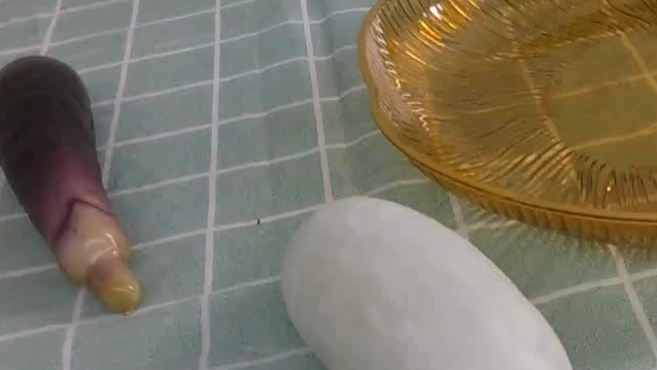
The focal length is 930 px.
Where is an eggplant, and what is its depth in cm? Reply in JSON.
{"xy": [38, 102], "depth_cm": 37.6}
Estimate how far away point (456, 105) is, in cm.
39.8
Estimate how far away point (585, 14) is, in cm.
43.3
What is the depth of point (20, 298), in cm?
35.0
